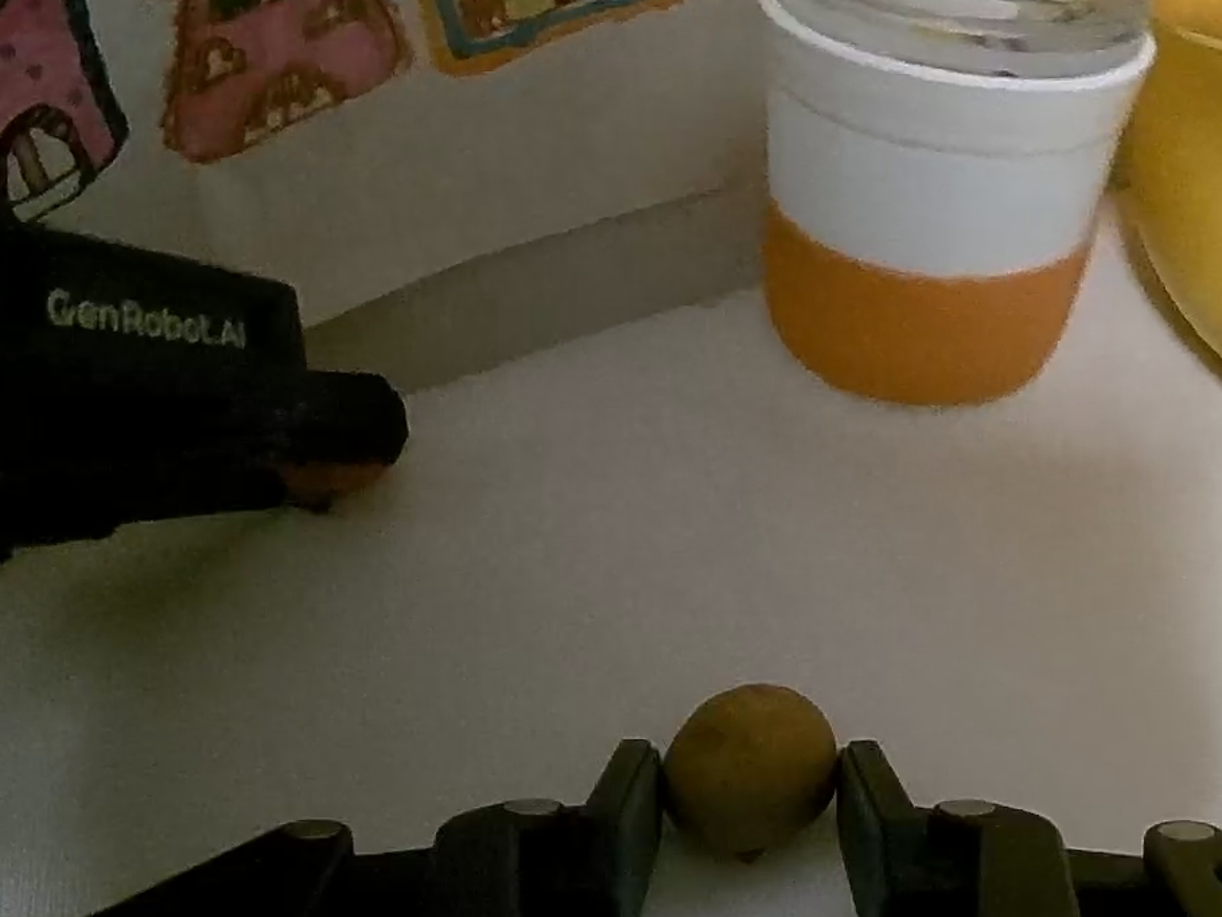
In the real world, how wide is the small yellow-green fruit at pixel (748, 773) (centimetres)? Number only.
2.4
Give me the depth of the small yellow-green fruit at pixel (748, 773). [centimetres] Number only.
13.8
